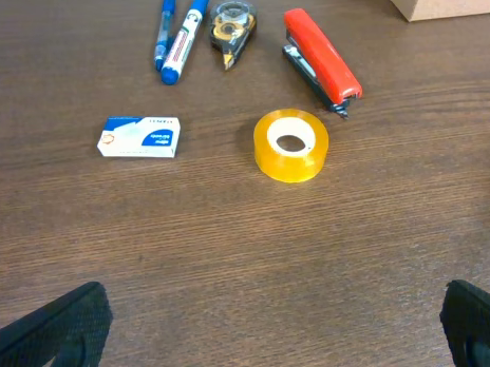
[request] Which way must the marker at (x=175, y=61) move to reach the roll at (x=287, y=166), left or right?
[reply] right
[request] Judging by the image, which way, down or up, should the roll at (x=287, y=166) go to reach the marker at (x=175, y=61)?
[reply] up
